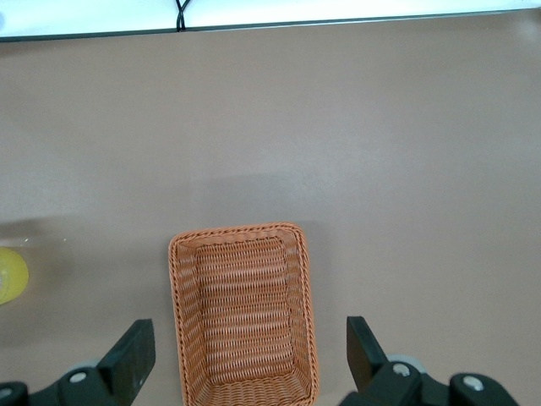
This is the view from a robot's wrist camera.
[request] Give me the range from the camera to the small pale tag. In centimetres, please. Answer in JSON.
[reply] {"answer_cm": null}
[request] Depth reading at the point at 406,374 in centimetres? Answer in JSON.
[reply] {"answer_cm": 10.1}
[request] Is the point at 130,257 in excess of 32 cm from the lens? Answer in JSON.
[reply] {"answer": true}
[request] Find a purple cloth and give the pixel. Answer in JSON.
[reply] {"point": null}
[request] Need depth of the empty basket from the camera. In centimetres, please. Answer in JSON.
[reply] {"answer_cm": 58.2}
